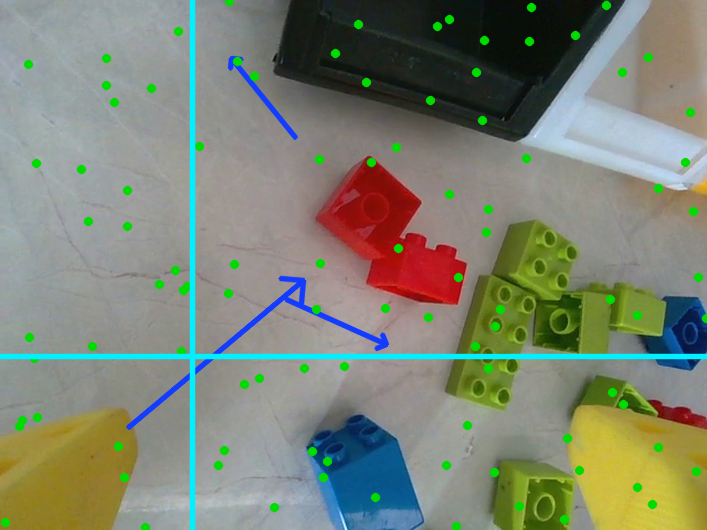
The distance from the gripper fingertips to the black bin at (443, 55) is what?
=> 150 millimetres
